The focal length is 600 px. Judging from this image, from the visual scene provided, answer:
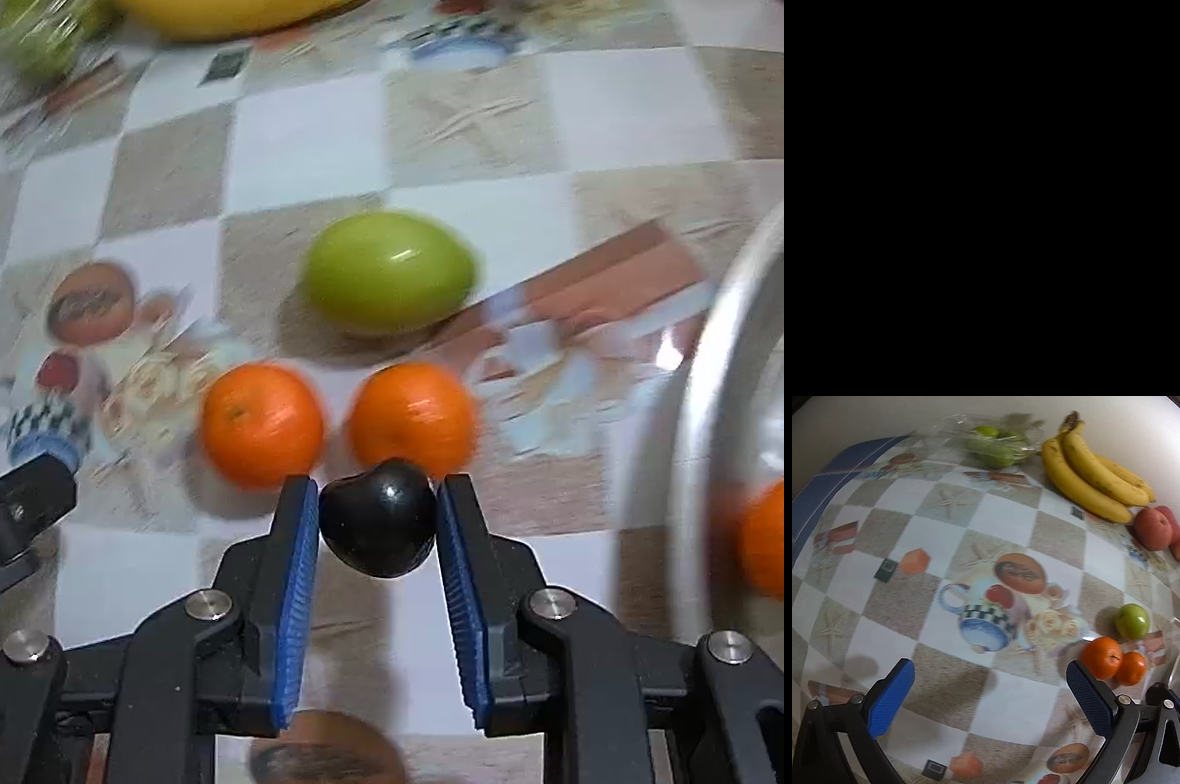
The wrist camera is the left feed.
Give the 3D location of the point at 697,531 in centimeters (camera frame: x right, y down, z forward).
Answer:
(7.5, 3.6, 13.0)

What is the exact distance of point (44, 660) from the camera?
0.064 metres

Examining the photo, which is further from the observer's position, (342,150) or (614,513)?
(342,150)

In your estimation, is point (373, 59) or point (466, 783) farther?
point (373, 59)

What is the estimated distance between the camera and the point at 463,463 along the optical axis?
6.39 inches

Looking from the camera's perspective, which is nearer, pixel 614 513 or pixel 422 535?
pixel 422 535

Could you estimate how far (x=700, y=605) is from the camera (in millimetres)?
125

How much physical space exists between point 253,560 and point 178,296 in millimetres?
153

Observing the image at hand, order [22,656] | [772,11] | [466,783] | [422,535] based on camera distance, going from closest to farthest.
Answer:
[22,656] < [422,535] < [466,783] < [772,11]

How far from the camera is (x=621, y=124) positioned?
0.196m

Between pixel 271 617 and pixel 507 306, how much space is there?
137 mm

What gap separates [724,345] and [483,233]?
9.1cm

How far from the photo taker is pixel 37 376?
228mm

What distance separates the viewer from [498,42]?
217 millimetres

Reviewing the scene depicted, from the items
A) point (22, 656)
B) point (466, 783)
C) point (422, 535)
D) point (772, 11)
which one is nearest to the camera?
point (22, 656)

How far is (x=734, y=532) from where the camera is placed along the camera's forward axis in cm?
14.7

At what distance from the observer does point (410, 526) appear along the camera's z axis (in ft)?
0.396

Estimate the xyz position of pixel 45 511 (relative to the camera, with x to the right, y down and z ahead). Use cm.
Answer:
(-9.1, 3.3, 13.7)

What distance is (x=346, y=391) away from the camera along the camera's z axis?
0.195 meters

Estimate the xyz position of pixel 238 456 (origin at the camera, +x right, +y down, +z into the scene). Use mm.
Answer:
(-43, 19, 164)

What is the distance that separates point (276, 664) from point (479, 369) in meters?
0.129

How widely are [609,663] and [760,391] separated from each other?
0.418 ft

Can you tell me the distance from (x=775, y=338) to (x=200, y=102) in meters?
0.255
